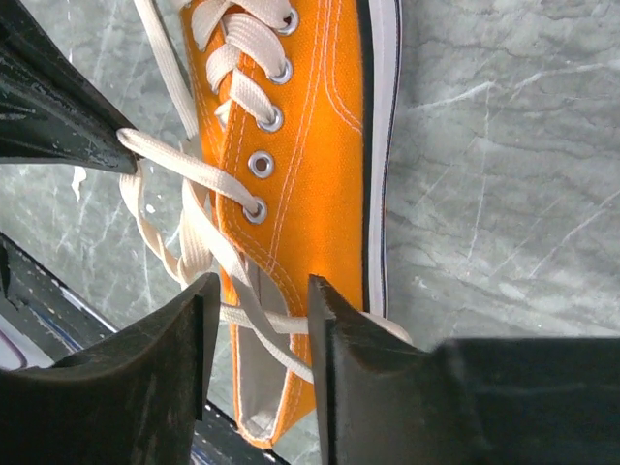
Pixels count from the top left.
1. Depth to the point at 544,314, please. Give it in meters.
Roughly 0.172 meters.
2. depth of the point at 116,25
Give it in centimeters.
Roughly 23.8 centimeters.
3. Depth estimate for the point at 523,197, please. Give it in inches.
Roughly 6.4 inches.
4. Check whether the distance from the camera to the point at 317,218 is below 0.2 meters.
Yep.
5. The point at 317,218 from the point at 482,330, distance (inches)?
Roughly 3.6 inches.
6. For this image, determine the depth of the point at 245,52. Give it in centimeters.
Roughly 14.2 centimeters.
